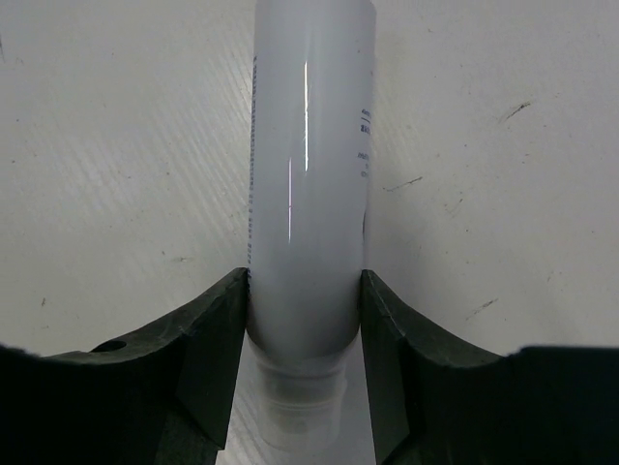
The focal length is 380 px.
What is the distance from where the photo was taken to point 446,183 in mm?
161

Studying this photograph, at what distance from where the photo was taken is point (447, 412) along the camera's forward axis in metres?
0.053

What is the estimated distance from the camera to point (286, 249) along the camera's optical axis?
5.07 inches

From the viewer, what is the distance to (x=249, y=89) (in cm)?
15.9

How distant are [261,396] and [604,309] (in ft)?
0.499

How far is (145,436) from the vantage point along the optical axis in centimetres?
6.5

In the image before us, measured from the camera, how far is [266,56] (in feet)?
0.421

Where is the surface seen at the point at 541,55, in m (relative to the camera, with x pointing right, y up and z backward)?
(0.093, 0.073, -0.157)

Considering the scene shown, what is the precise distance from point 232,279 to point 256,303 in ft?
0.044

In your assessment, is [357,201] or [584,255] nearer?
[357,201]

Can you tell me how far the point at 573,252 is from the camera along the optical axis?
163mm

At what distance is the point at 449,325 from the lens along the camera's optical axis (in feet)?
0.545

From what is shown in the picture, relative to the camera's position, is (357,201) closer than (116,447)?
No

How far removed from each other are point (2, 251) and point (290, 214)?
13.5 cm

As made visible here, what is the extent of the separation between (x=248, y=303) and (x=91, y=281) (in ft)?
0.256

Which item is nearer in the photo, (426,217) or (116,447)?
(116,447)

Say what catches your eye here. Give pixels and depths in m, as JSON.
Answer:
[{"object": "white tube", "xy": [308, 145], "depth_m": 0.126}]

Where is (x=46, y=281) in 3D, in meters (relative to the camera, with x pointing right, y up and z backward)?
(-0.119, -0.023, -0.165)
